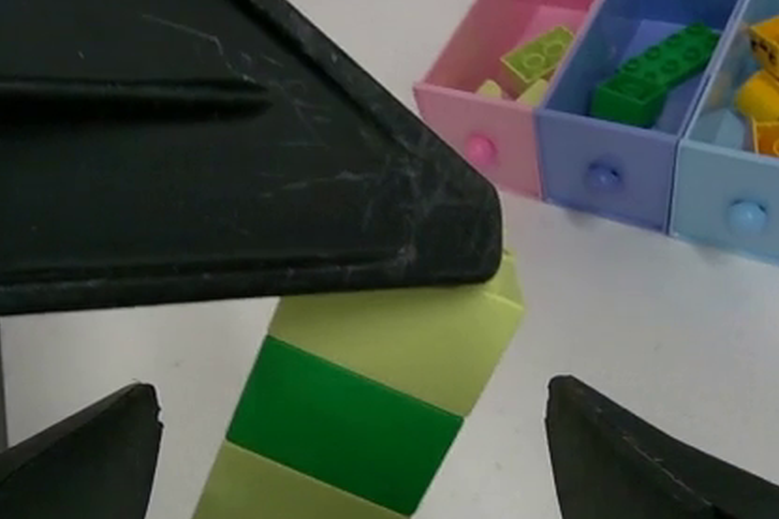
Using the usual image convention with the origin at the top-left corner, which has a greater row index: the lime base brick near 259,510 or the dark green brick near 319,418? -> the lime base brick
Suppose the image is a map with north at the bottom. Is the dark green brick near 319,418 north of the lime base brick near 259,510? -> no
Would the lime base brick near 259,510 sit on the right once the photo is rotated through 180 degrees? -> yes
